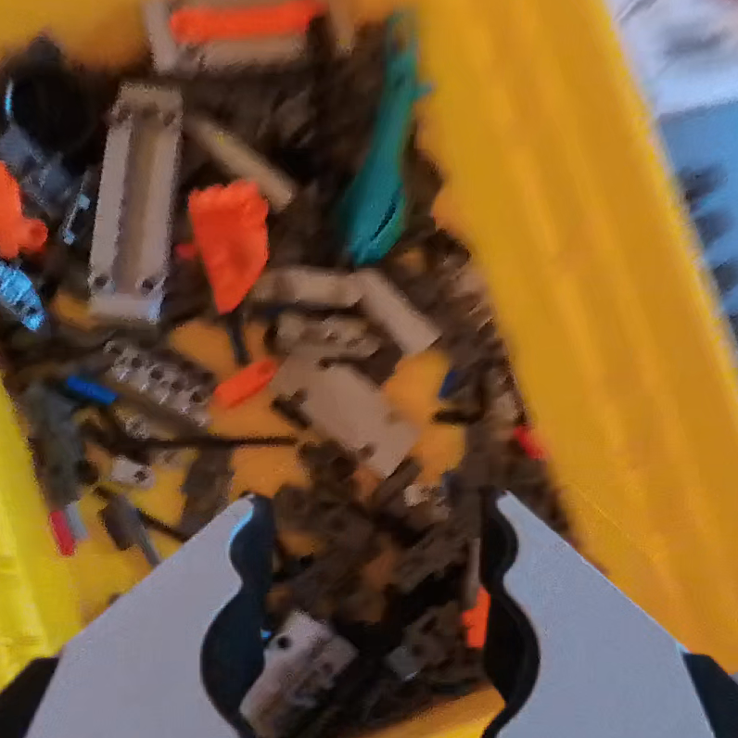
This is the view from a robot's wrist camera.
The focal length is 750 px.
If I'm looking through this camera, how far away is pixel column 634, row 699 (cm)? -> 8
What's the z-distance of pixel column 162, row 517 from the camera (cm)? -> 27
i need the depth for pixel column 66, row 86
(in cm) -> 29
